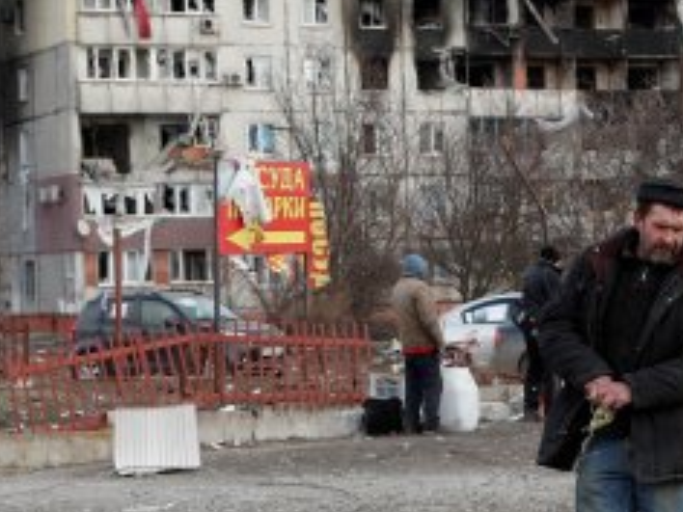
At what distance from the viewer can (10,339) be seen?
80.9 ft

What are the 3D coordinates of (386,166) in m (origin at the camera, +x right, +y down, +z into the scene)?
(1.40, -2.80, 62.41)

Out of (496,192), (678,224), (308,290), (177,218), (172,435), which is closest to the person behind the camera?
(678,224)

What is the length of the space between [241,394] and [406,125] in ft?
164

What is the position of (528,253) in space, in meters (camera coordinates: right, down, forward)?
(5.10, -0.08, 54.47)

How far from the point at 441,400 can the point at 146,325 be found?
1045 centimetres

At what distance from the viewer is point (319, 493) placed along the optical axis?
49.5ft

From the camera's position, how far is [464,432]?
20777mm

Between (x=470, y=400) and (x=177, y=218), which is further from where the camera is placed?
(x=177, y=218)

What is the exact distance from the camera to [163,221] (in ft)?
254

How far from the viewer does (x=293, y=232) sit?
86.4 ft

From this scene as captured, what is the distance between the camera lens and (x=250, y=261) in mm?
53521

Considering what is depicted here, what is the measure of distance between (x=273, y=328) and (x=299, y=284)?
15876mm

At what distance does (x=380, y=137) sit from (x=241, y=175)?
1655 inches

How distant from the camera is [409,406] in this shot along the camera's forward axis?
20.9 metres

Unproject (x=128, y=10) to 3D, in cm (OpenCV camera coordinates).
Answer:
(-823, -959, 7926)

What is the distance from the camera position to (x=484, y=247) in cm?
5516

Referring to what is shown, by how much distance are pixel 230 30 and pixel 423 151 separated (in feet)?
61.5

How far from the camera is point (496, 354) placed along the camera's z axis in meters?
32.6

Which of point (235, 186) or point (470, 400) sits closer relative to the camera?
point (470, 400)

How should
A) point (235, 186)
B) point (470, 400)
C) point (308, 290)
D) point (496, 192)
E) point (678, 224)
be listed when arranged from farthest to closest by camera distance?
point (496, 192) > point (308, 290) > point (235, 186) > point (470, 400) > point (678, 224)

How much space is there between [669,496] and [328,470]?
9857mm

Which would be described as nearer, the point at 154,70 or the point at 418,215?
the point at 418,215
